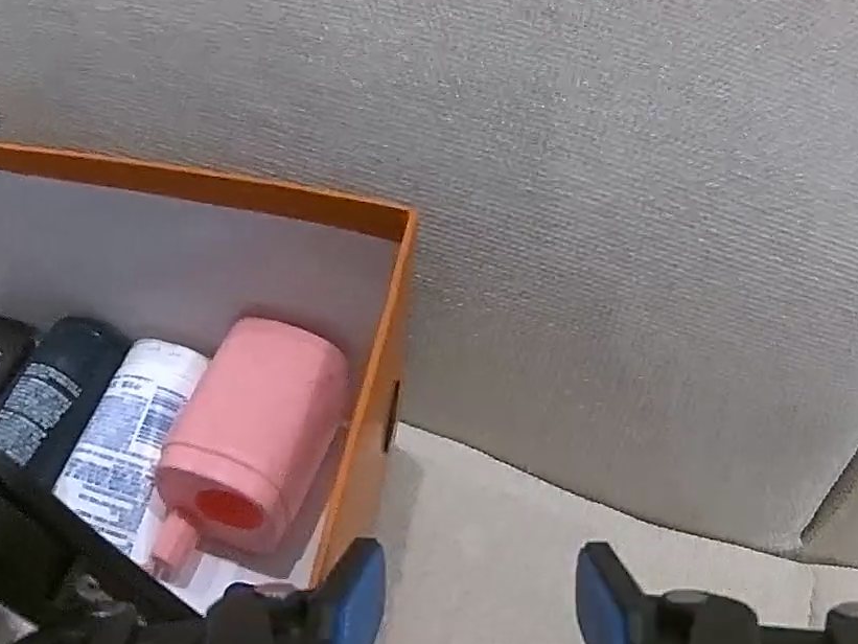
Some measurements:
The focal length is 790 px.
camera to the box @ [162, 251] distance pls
The box @ [162, 251] sits about 26.6 cm away.
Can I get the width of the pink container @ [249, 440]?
Just about 5.0 cm.
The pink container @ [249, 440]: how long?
Maybe 8.3 cm.
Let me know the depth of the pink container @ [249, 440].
It's roughly 24.8 cm from the lens.
